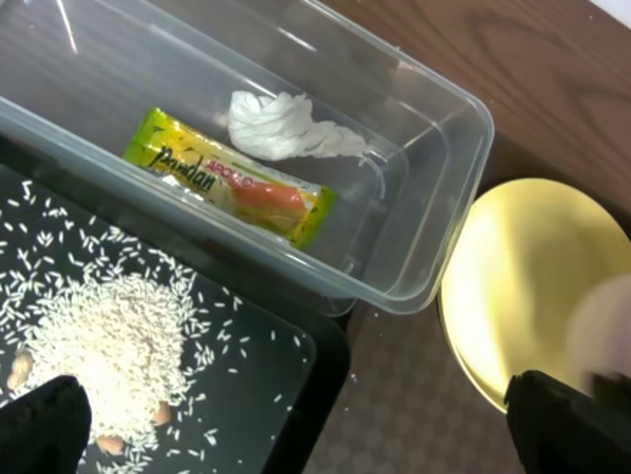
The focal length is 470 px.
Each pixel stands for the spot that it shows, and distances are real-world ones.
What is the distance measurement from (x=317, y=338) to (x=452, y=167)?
140 mm

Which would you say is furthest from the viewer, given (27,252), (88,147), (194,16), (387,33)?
(387,33)

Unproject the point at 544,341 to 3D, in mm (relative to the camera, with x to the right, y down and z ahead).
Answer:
(176, 80, 366)

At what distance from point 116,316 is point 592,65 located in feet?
1.520

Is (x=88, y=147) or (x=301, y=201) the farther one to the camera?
(x=301, y=201)

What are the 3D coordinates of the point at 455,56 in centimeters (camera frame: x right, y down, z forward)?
(11.9, -15.3, 39.9)

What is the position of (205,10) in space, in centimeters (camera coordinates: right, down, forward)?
(-7.1, -14.7, 29.7)

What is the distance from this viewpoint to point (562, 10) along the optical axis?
44.4 centimetres

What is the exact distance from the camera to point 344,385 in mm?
318

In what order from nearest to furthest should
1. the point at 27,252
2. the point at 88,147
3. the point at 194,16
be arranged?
1. the point at 88,147
2. the point at 27,252
3. the point at 194,16

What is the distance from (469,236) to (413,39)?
171 mm

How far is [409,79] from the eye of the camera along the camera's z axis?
0.268m

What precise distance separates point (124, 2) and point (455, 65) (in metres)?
0.266

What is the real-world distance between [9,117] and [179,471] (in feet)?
0.718

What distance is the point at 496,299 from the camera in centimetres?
36.1

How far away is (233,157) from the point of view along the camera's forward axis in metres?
0.303

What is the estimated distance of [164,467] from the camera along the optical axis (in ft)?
0.912

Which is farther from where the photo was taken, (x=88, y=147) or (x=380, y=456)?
(x=380, y=456)

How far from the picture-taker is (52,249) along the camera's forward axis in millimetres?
282

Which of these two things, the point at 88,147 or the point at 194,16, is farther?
the point at 194,16

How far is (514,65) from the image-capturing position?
41.5 centimetres

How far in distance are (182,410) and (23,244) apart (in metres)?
0.142

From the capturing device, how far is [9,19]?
0.298 m
